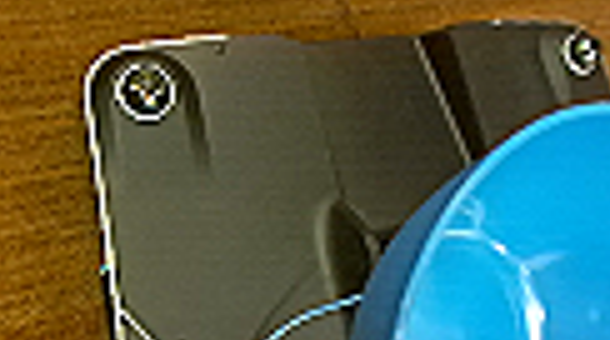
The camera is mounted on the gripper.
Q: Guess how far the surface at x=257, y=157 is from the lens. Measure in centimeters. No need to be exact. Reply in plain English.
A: The surface at x=257, y=157 has a depth from the camera of 44cm.
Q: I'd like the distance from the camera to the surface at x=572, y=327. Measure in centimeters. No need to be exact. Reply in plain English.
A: From the lens, the surface at x=572, y=327 is about 18cm away.
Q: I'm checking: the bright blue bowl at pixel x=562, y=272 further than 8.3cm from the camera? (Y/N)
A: Y.
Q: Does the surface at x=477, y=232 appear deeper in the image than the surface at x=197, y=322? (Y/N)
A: N.
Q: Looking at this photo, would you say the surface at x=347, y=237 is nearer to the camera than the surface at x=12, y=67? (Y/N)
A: Y.
